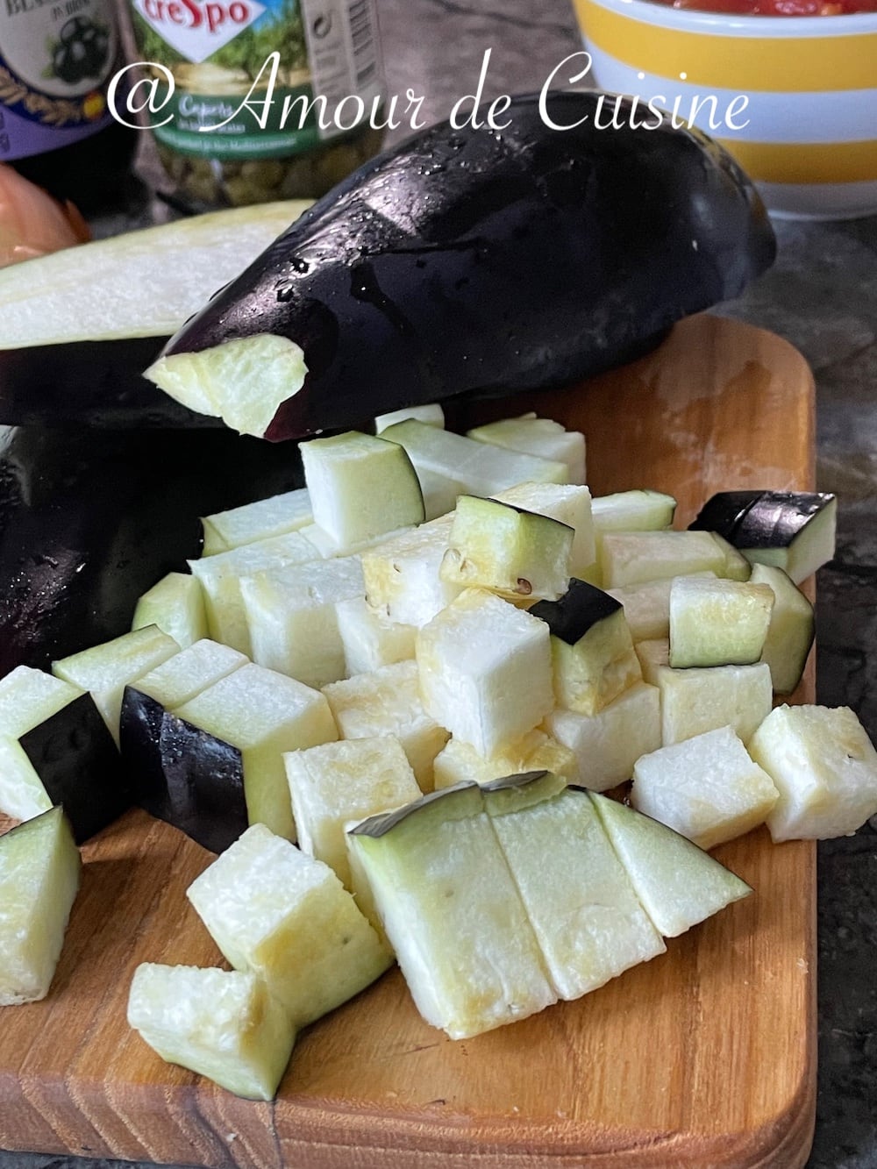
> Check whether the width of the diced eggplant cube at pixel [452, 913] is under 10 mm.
no
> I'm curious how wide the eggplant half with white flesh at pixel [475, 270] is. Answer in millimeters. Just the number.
61
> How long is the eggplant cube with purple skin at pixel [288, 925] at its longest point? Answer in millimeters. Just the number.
32
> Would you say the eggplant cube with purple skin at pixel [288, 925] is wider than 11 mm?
yes
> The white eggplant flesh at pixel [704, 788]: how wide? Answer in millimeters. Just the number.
25
